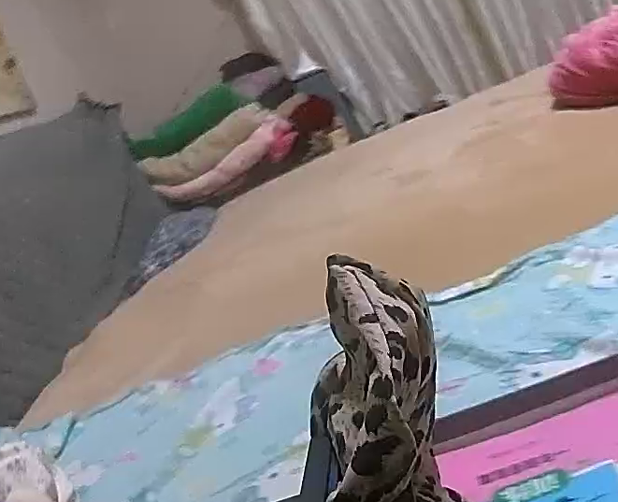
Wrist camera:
the leopard-print scrunchie at (374,405) distance from lens	0.3 feet
measured depth of the surface at (133,78)	9.6 feet
viewer distance to the surface at (42,129)	5.8 feet
